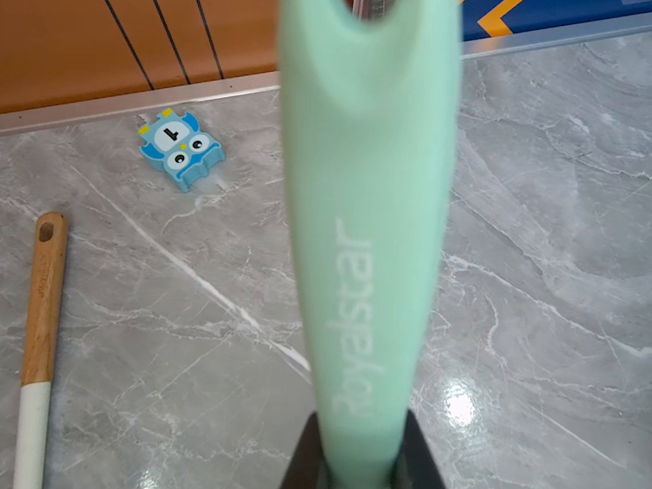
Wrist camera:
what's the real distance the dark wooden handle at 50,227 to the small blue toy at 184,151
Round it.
0.12 meters.
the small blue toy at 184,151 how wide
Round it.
0.07 meters.
